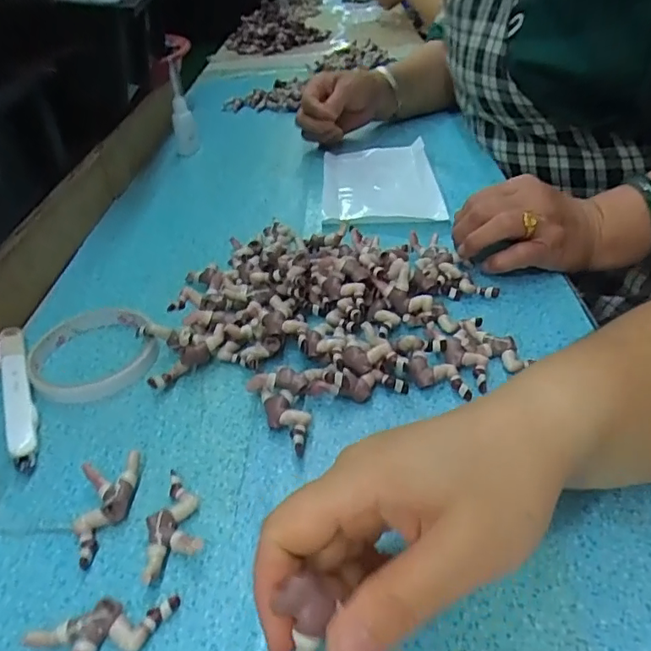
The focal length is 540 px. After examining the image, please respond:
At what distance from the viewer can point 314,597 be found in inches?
7.07

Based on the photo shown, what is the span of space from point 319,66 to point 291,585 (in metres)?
1.002

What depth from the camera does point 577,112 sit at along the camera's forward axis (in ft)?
1.660

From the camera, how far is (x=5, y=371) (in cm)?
35.4

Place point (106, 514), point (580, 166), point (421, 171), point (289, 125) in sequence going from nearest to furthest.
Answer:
point (106, 514) → point (580, 166) → point (421, 171) → point (289, 125)

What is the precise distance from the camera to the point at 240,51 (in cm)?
119.2

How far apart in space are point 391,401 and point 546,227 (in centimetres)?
18.1

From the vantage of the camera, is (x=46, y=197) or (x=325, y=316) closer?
(x=325, y=316)

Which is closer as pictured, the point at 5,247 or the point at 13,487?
the point at 13,487

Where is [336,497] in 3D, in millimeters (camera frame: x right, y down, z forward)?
(4, 59, 186)

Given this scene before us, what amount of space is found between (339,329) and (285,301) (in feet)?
0.151

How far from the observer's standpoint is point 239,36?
1.211m

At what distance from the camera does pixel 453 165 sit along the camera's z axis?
0.601m

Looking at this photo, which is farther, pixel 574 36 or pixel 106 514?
pixel 574 36

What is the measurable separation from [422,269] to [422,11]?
1.140 metres

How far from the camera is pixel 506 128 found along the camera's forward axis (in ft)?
1.876

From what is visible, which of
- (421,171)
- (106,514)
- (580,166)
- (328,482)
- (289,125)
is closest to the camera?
(328,482)

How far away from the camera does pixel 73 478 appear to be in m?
0.297

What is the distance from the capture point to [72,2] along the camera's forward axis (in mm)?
479

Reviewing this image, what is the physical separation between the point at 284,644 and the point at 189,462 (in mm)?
138

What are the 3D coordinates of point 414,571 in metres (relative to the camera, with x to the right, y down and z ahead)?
(0.029, 0.080, 0.177)

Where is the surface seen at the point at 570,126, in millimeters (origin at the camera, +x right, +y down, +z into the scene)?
(235, -192, 520)

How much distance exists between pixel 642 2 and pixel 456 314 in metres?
0.270
